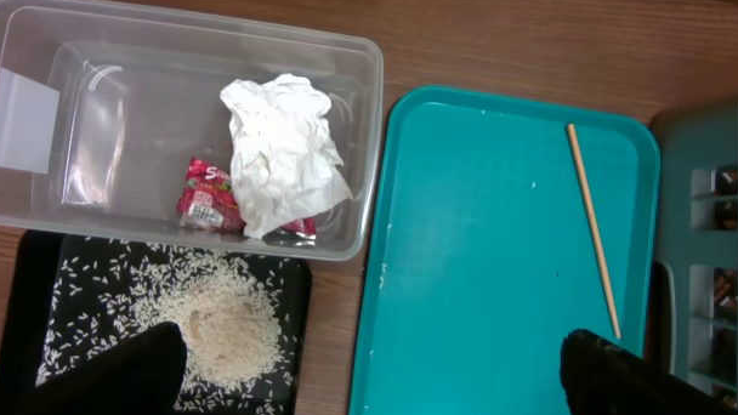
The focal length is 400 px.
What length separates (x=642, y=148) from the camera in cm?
43.1

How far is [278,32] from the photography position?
1.074ft

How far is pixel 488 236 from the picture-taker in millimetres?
424

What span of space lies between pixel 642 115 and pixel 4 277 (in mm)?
701

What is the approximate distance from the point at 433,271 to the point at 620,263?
21.0 cm

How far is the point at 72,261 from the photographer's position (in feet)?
1.309

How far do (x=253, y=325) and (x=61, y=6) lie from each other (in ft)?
1.090

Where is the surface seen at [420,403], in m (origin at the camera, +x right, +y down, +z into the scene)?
(0.054, 0.205, 0.411)

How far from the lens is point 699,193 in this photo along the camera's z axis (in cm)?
37.9

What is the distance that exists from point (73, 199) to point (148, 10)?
204mm

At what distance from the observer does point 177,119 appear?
0.411 m

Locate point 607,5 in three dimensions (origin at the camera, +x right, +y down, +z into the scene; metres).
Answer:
(0.278, -0.235, 0.449)

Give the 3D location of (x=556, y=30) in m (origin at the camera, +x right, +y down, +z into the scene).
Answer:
(0.215, -0.202, 0.444)

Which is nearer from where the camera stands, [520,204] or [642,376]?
[642,376]

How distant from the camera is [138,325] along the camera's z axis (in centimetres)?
39.9

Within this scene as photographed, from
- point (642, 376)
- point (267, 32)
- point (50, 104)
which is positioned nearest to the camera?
point (642, 376)

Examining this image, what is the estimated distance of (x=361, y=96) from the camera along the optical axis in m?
0.418

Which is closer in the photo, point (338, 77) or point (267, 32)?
point (267, 32)

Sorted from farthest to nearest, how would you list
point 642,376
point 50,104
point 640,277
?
1. point 640,277
2. point 50,104
3. point 642,376

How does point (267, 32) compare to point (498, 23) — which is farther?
point (498, 23)

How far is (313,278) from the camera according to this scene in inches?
16.37

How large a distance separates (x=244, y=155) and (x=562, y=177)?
336 mm

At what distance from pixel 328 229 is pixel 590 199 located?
0.288 metres
